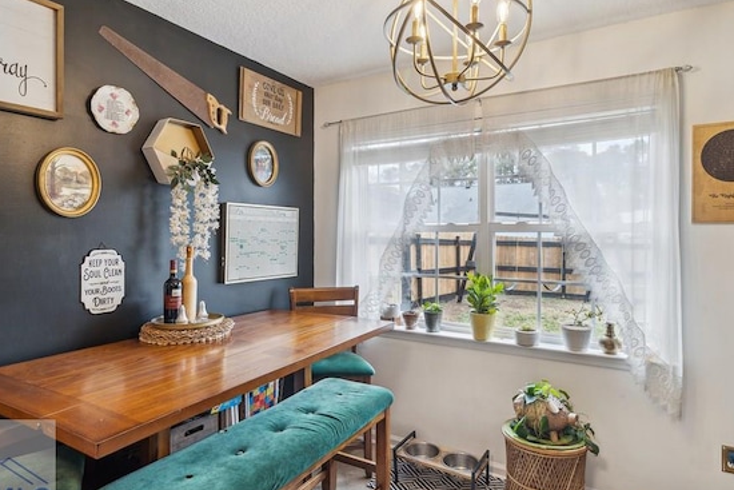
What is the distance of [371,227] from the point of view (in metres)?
2.90

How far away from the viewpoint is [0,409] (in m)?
1.24

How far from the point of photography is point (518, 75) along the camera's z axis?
2.47 m

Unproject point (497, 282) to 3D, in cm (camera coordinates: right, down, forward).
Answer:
(78, 23, 261)

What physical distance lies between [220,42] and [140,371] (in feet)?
6.13

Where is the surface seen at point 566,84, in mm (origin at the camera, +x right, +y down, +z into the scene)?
(1057, -848, 2331)

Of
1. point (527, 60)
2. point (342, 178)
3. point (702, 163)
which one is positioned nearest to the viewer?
point (702, 163)

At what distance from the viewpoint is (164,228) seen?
2204 millimetres

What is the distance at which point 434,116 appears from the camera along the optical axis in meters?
2.68

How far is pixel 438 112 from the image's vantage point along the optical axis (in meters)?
2.66

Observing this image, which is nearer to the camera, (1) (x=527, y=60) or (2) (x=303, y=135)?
(1) (x=527, y=60)

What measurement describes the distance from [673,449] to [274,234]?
2.46 meters

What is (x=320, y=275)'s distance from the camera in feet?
10.4

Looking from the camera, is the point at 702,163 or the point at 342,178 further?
the point at 342,178

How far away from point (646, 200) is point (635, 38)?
0.81 m

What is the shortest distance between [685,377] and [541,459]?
2.66ft

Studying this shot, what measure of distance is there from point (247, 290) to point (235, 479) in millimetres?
1561

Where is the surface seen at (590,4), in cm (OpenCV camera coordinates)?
(104, -112, 206)

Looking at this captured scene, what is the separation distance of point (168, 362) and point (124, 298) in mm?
600

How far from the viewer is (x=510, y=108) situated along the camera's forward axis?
2.46 metres

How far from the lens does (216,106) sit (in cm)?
247

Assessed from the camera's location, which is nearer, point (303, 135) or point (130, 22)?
point (130, 22)

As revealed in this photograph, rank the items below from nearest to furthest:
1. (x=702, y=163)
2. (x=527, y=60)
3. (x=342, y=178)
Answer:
(x=702, y=163)
(x=527, y=60)
(x=342, y=178)
